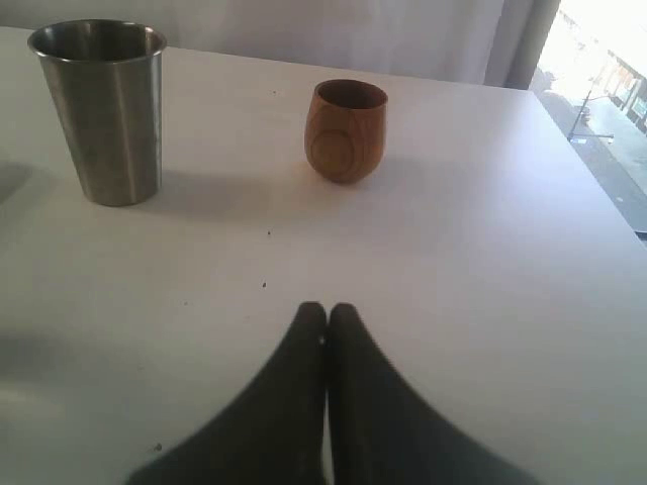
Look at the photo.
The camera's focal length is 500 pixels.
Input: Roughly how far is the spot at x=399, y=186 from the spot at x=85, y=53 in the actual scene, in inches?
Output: 11.2 in
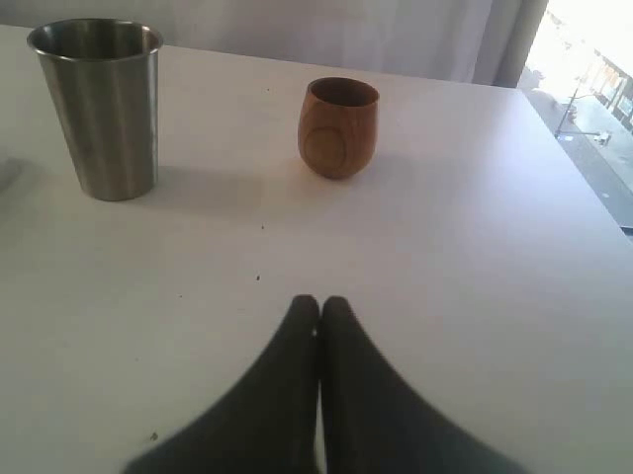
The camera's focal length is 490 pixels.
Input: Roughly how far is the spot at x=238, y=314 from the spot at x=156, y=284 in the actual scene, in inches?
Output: 2.4 in
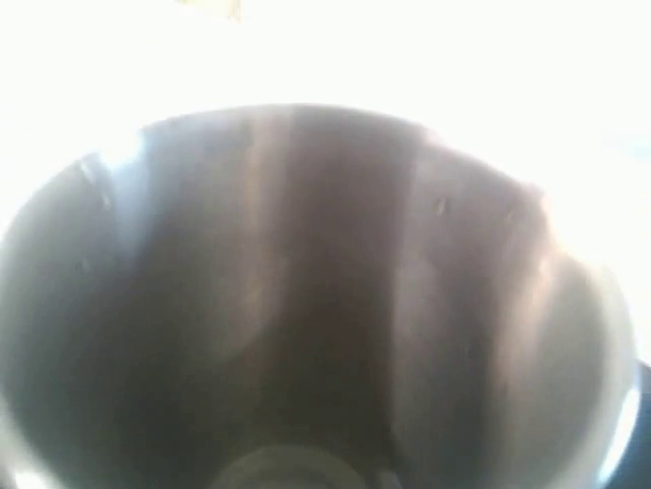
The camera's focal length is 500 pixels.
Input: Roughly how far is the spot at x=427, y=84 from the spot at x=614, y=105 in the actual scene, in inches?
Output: 6.0 in
